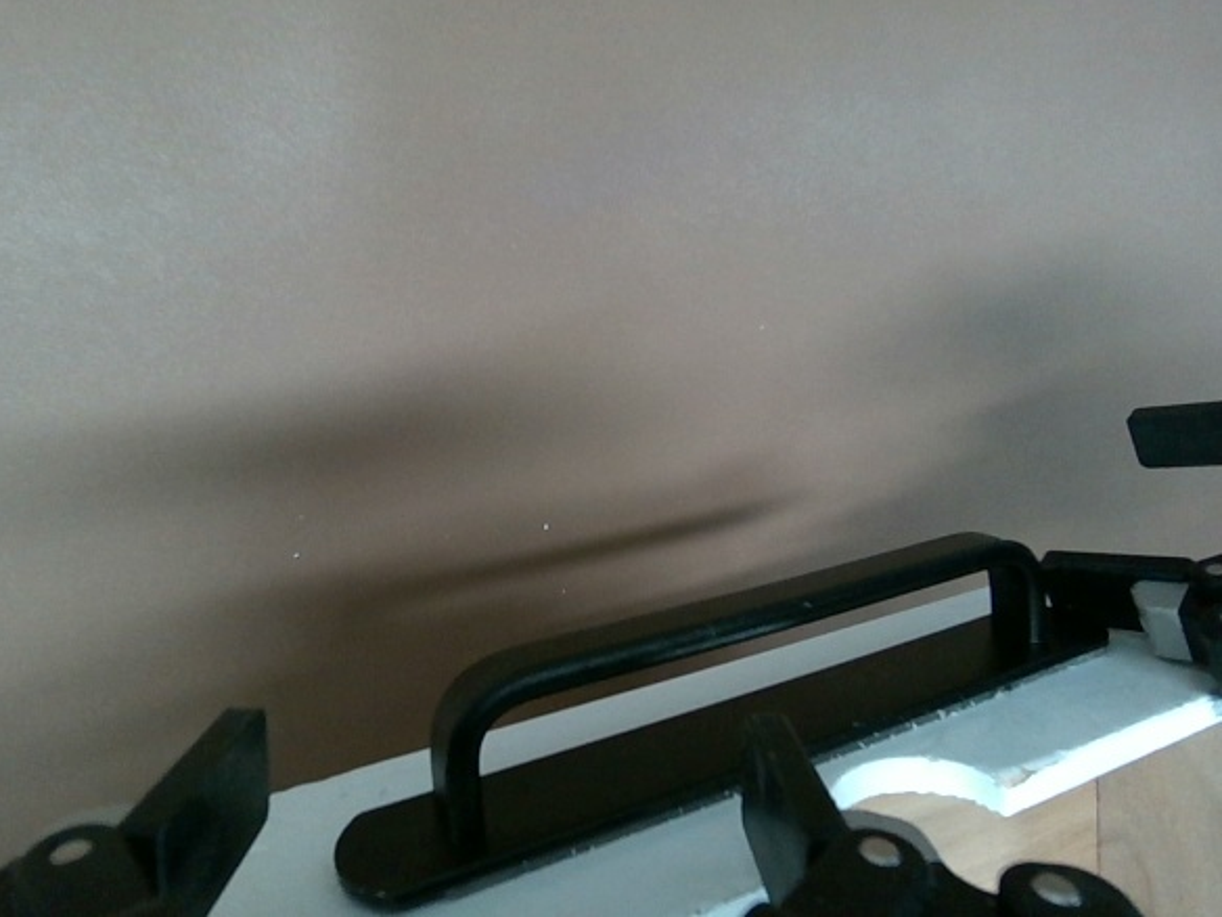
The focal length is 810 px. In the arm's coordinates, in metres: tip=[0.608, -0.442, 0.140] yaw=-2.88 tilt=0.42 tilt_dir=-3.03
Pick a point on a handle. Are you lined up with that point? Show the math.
Handle: at (513, 677)
Spot straight below the gripper: (498, 717)
Error right in the image ≈ 0.005 m
Error up in the image ≈ 0.007 m
Image right, in the arm's axes = (cos(yaw), sin(yaw)) = (cos(-2.88), sin(-2.88)) = (-0.966, -0.259)
Image up, in the arm's axes = (-sin(yaw), cos(yaw)) = (0.259, -0.966)
Move = error right · image right + error up · image up = 0.005 · (-0.966, -0.259) + 0.007 · (0.259, -0.966) = (-0.003, -0.008) m
Goal = tip + move = (0.608, -0.442) + (-0.003, -0.008) = (0.605, -0.450) m
Distance to move = √((-0.003)² + (-0.008)²) = 0.009 m
Lined up (within 0.02 m)? 0.009 < 0.02, so yes
